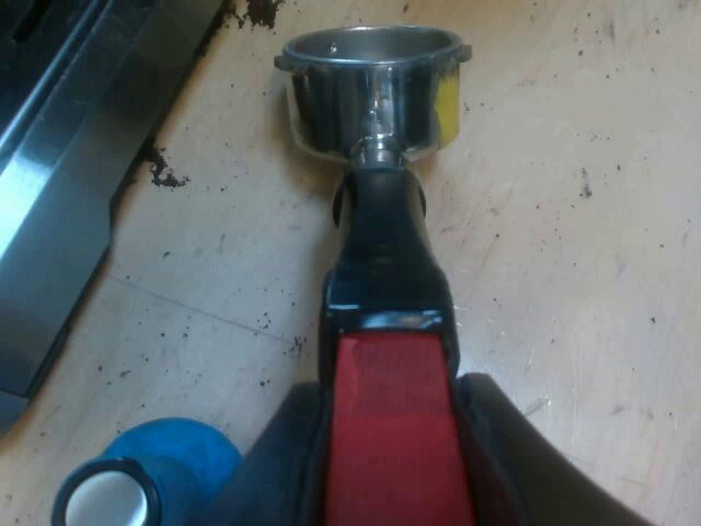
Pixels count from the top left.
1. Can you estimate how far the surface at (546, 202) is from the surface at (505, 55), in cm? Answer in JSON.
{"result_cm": 6.5}
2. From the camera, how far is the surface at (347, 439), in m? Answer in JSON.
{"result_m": 0.099}
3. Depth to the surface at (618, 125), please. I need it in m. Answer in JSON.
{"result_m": 0.263}
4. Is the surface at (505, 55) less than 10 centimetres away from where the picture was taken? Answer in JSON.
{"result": false}
